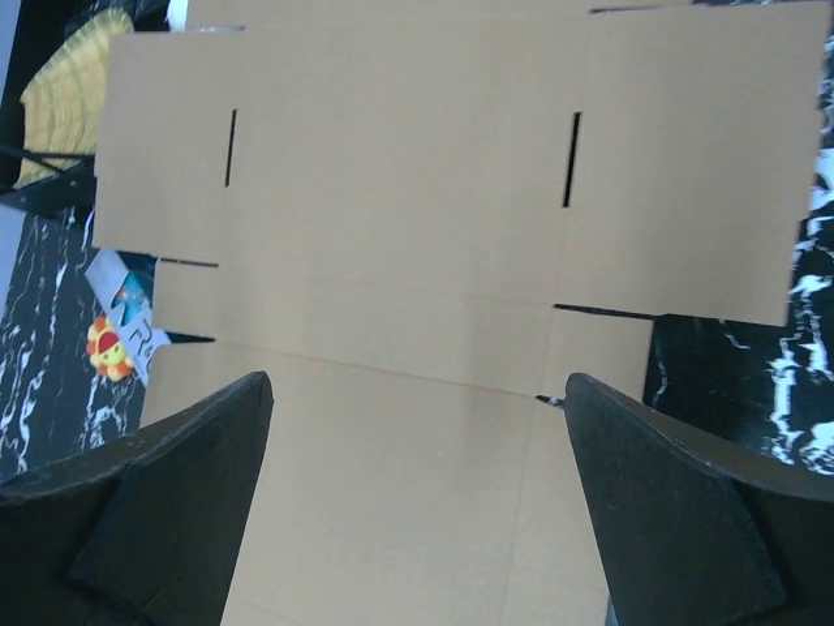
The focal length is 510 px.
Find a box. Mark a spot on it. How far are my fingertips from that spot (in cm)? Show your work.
Where the fingertips would meet: at (416, 385), depth ~ 14.9 cm
Box: at (372, 188), depth ~ 35.9 cm
Ahead = object depth - fingertip depth = 35.9 - 14.9 = 21.0 cm
Right of the fingertips ~ -3.3 cm
Down from the fingertips ~ -11.1 cm
Total distance = sqrt(ahead**2 + right**2 + down**2) = sqrt(21.0**2 + (-3.3)**2 + (-11.1)**2) = 24.0 cm
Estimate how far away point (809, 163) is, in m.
0.283
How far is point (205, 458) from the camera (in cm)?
10.4
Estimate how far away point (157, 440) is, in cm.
9.5
